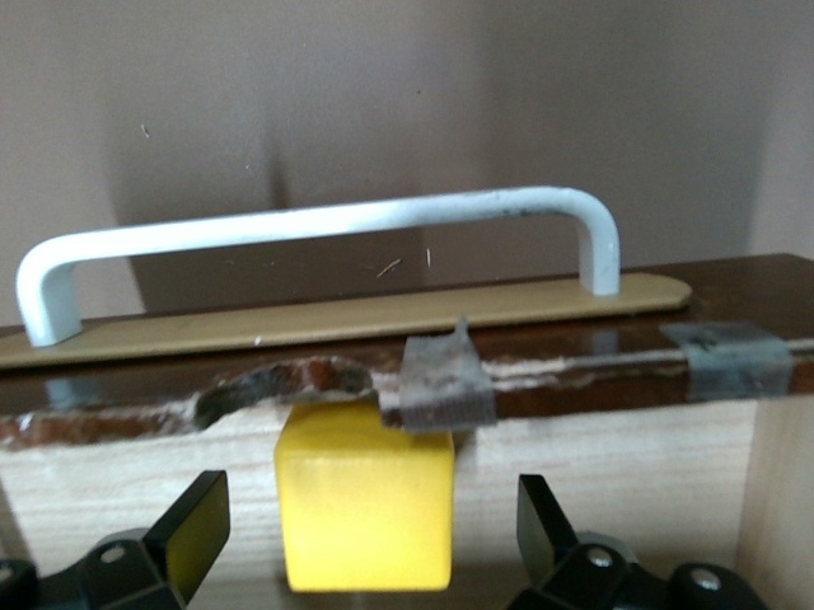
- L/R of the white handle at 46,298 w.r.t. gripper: Left.
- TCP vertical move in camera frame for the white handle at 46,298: Up.
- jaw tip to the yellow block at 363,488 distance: 3 cm.
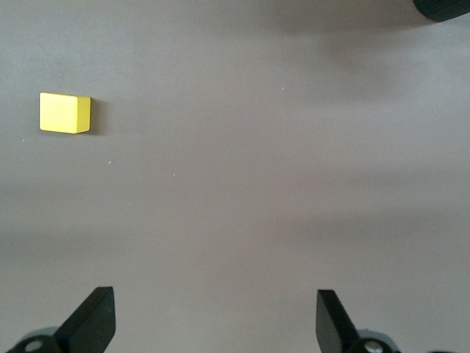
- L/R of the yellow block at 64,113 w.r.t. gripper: Left.
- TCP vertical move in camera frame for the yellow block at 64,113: Up.
